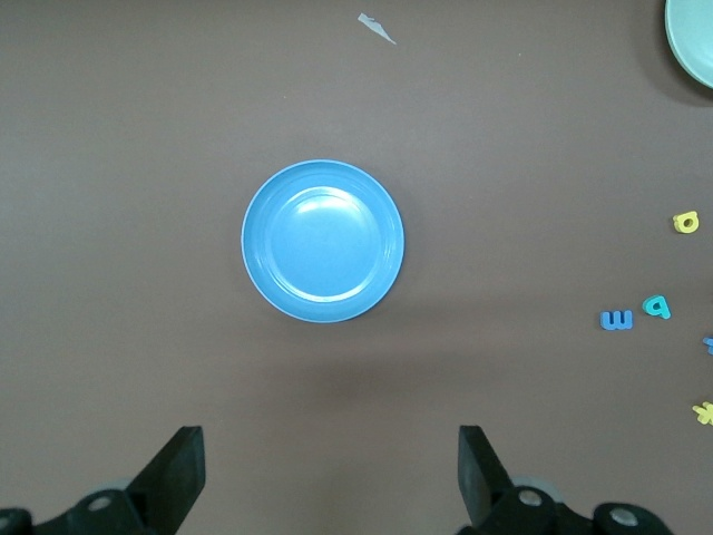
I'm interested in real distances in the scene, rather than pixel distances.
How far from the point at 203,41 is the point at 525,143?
41.1 centimetres

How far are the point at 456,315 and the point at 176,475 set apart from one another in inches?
18.12

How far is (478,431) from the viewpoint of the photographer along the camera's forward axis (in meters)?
0.143

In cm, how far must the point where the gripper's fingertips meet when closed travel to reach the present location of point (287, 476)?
48.6

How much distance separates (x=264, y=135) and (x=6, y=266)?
38.7 cm

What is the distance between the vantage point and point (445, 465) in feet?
1.899

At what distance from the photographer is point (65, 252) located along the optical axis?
1.838 feet

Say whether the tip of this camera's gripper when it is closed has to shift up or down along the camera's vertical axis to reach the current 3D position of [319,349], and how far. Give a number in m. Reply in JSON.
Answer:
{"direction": "down", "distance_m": 0.038}

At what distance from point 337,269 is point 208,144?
0.223m

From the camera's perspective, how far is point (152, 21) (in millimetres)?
520

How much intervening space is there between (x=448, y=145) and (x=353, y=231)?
15.6 centimetres

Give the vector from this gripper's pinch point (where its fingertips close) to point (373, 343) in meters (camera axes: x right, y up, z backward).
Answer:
(0.028, -0.030, -0.396)

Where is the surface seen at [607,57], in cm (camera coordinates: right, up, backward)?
(29.4, 25.5, -50.7)

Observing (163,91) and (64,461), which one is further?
(64,461)

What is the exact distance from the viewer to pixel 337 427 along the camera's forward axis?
577 millimetres

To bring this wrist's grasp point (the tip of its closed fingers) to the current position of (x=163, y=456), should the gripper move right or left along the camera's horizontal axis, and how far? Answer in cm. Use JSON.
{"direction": "left", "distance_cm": 4.8}

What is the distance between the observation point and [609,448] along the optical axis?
56.8 cm

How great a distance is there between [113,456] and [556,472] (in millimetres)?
608

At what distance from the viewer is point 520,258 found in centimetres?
54.0

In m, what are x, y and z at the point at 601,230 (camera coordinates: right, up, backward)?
(0.299, 0.053, -0.532)

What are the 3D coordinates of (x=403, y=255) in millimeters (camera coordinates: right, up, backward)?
(55, 21, -545)

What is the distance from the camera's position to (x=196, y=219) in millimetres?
548

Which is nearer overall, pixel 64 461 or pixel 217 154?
pixel 217 154

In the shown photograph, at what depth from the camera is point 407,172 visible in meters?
0.532
